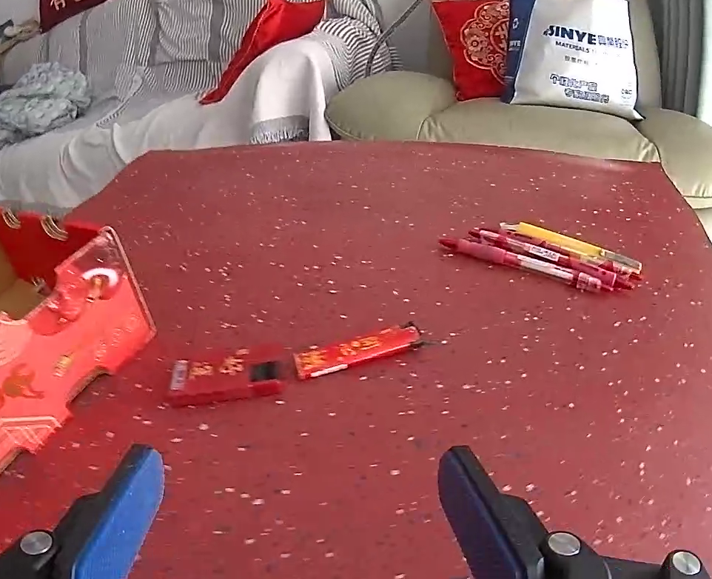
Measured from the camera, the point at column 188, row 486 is 208mm away.
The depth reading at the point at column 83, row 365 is 249mm.
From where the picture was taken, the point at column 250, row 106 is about 1019mm away.
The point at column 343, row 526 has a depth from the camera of 189mm.
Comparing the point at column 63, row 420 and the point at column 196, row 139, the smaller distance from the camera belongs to the point at column 63, row 420.
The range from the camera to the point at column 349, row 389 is 257mm.
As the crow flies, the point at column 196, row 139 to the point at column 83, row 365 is 1026mm.
